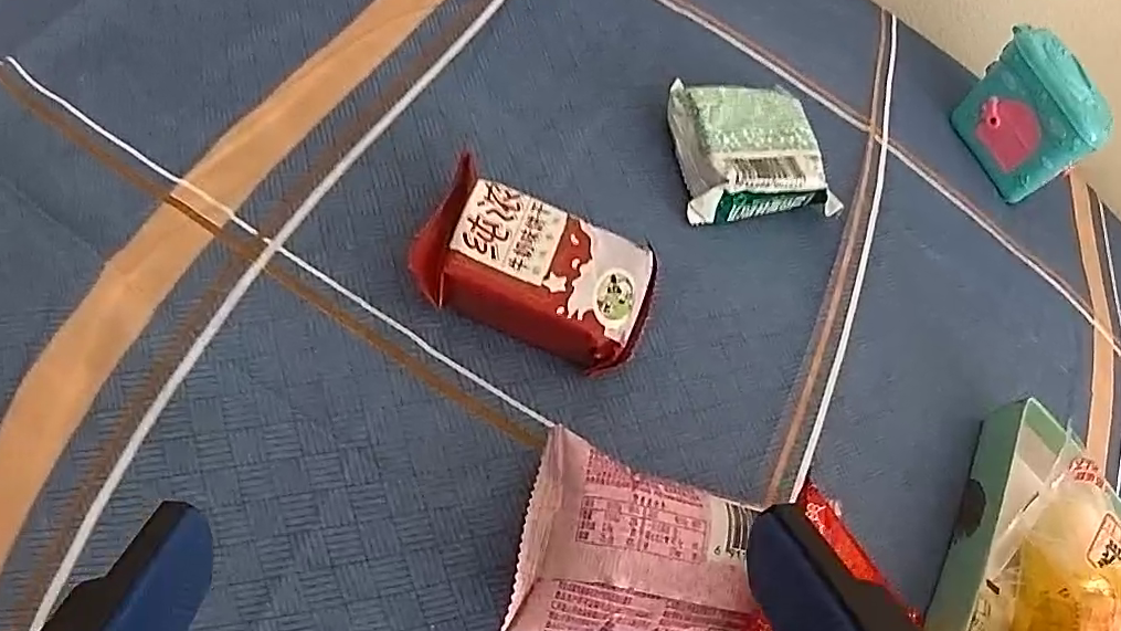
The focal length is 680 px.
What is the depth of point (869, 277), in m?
0.262
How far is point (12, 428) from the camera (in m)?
0.177
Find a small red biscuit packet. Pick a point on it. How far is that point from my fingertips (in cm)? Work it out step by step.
Where the fingertips would meet: pixel (474, 498), depth ≈ 13.1 cm
Small red biscuit packet: pixel (535, 281), depth ≈ 20.6 cm
Ahead = object depth − fingertip depth = 20.6 − 13.1 = 7.5 cm
Right of the fingertips ≈ 1.8 cm
Down from the fingertips ≈ -4.7 cm
Straight-line distance = √(ahead² + right² + down²) = √(7.5² + 1.8² + (-4.7)²) = 9.0 cm
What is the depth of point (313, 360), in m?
0.207
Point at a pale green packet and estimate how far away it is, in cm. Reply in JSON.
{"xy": [750, 148], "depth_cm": 24.8}
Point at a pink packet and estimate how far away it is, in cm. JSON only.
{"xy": [623, 557], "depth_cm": 16.8}
